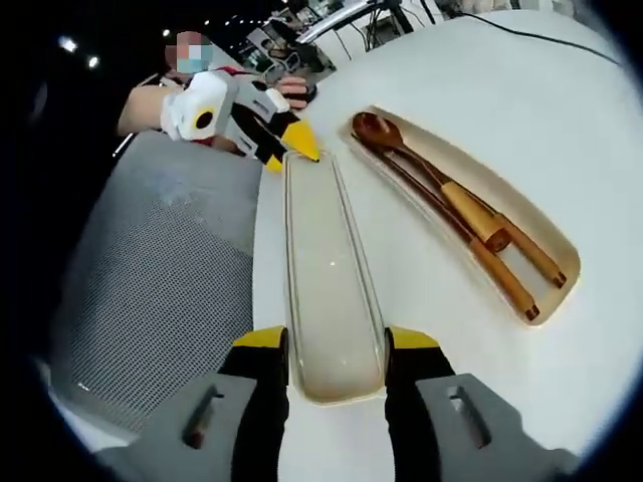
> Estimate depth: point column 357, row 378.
approximately 10.0 cm
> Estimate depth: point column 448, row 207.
approximately 12.8 cm
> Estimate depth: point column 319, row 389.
approximately 9.7 cm
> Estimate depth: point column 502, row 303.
approximately 9.0 cm
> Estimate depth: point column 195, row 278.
approximately 22.0 cm
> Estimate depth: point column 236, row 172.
approximately 32.9 cm
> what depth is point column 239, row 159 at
approximately 34.4 cm
